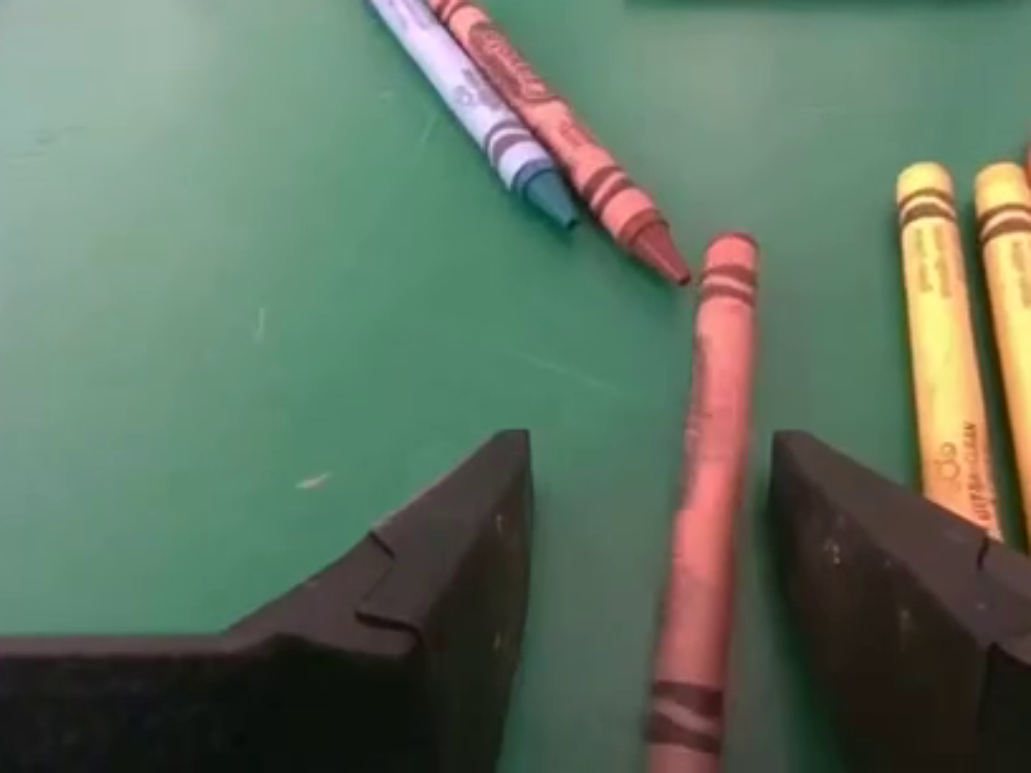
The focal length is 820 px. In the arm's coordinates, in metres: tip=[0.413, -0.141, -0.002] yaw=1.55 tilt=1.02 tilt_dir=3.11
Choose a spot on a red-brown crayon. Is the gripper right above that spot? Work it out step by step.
Red-brown crayon: pixel (703, 483)
Spot straight below the gripper: (652, 476)
Offset right in the picture ≈ 0.006 m
Offset up in the picture ≈ -0.002 m
Picture right, in the arm's axes = (cos(yaw), sin(yaw)) = (cos(1.55), sin(1.55)) = (0.021, 1.000)
Picture up, in the arm's axes = (-sin(yaw), cos(yaw)) = (-1.000, 0.021)
Move = offset right * picture right + offset up * picture up = 0.006 * (0.021, 1.000) + (-0.002) * (-1.000, 0.021) = (0.002, 0.006) m
New position = tip + move = (0.413, -0.141) + (0.002, 0.006) = (0.415, -0.135) m
Length of the move = sqrt(0.002^2 + 0.006^2) = 0.006 m
Lined up (within 0.02 m)? 0.006 < 0.02, so yes
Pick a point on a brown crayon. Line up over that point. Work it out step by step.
Brown crayon: pixel (562, 135)
Spot straight below the gripper: (652, 476)
Offset right in the picture ≈ -0.013 m
Offset up in the picture ≈ 0.063 m
Picture right, in the arm's axes = (cos(yaw), sin(yaw)) = (cos(1.55), sin(1.55)) = (0.021, 1.000)
Picture up, in the arm's axes = (-sin(yaw), cos(yaw)) = (-1.000, 0.021)
Move = offset right * picture right + offset up * picture up = -0.013 * (0.021, 1.000) + 0.063 * (-1.000, 0.021) = (-0.063, -0.012) m
New position = tip + move = (0.413, -0.141) + (-0.063, -0.012) = (0.350, -0.153) m
Length of the move = sqrt((-0.063)^2 + (-0.012)^2) = 0.064 m
Lined up already (within 0.02 m)? 0.064 >= 0.02, so no
